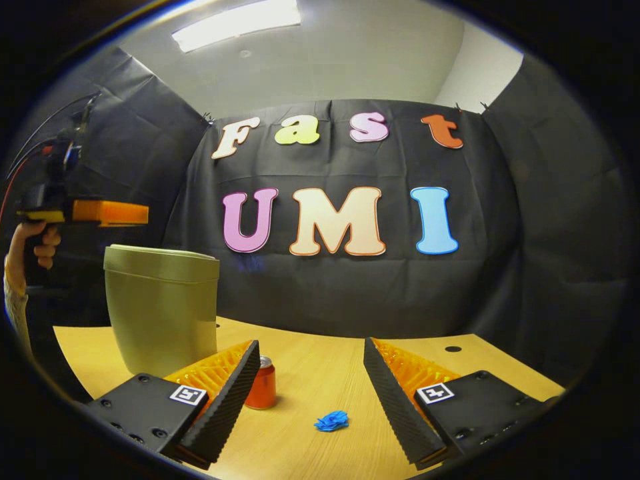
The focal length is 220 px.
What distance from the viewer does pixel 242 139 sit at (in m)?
1.072

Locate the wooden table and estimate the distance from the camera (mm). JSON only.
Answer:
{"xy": [313, 373], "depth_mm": 387}

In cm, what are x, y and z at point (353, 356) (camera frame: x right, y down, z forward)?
(9.3, 36.0, 49.3)

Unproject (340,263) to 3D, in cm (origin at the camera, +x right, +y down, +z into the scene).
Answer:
(7.2, 9.5, 74.2)

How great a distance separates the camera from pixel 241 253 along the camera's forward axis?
0.854 metres

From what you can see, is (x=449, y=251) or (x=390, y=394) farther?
(x=449, y=251)

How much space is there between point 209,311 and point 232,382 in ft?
0.974

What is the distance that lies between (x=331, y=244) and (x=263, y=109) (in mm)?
1170

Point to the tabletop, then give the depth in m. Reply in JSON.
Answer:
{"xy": [452, 348], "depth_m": 0.462}

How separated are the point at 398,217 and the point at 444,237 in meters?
0.193

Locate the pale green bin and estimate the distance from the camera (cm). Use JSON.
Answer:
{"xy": [163, 307], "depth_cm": 23.0}

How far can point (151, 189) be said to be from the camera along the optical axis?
777 millimetres

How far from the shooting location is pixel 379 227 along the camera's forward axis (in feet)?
2.434

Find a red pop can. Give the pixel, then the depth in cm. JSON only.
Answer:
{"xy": [262, 391], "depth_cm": 21.5}

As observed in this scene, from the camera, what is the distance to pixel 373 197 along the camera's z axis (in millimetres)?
777

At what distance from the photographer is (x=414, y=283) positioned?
65.8 cm

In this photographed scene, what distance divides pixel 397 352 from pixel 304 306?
67.0 cm

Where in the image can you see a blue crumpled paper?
(331, 421)

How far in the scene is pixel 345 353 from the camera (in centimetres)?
51.4

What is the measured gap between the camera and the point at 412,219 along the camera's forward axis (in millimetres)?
717

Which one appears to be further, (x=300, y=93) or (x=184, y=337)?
(x=300, y=93)

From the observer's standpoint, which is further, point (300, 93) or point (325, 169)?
point (300, 93)
